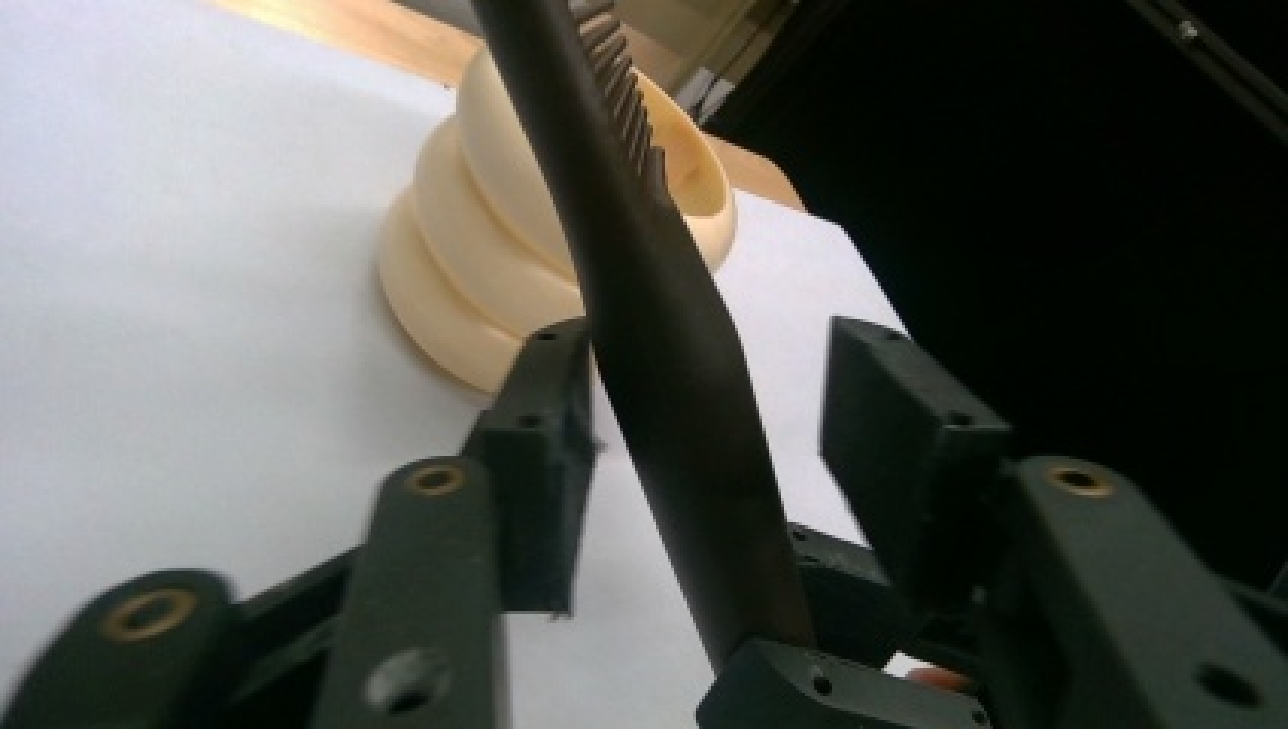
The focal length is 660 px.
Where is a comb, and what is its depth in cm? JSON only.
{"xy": [663, 335], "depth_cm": 8.6}
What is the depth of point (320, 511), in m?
0.185
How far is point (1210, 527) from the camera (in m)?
0.911
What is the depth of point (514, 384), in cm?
8.6
